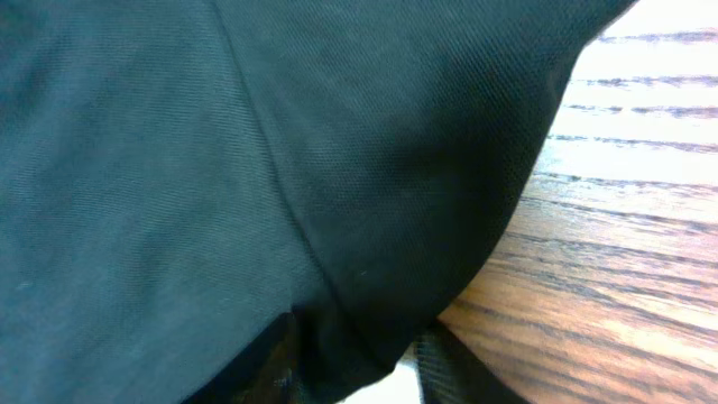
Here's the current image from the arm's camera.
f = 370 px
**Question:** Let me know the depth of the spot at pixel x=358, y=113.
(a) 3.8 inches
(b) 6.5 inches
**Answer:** a

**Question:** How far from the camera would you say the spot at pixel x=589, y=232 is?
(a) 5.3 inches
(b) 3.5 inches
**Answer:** b

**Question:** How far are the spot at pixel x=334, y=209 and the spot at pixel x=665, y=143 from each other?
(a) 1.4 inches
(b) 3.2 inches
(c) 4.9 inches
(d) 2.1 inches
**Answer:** b

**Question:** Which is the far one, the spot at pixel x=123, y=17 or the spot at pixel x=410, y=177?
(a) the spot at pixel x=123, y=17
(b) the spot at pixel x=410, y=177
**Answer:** a

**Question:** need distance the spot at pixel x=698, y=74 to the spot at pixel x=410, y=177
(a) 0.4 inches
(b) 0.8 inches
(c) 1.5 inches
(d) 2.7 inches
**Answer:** d

